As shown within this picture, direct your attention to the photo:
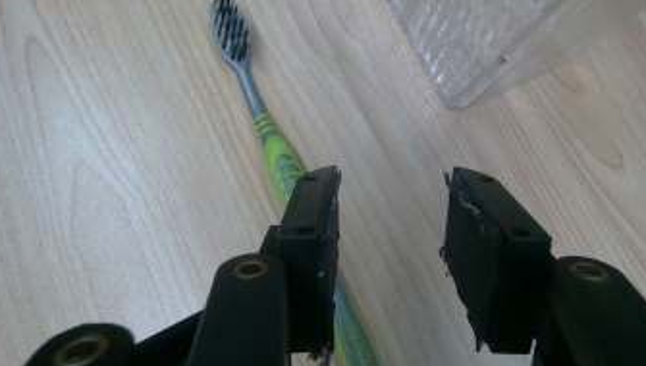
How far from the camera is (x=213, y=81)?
18.8 cm

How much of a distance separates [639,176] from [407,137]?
4.58 inches

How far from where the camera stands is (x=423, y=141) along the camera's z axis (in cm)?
18.9

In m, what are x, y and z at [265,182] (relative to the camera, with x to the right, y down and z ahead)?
(-0.024, 0.000, 0.180)

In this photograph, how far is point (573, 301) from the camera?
0.062m

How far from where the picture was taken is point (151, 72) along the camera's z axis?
18.7cm

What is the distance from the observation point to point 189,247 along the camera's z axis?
172 millimetres

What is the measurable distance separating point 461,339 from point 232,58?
0.154 meters

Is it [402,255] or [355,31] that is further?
[355,31]

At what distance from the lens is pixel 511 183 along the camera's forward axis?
0.613 feet

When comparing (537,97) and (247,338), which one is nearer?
(247,338)

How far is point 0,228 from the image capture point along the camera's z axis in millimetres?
169

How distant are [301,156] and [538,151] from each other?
0.111 m

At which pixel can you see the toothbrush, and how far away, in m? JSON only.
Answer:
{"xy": [267, 135], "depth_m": 0.174}

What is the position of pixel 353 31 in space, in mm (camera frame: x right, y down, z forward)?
(15, -72, 198)

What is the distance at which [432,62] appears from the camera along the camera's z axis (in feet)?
0.608

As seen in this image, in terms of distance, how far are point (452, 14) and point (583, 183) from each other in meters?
0.104

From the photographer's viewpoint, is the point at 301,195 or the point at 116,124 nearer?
the point at 301,195
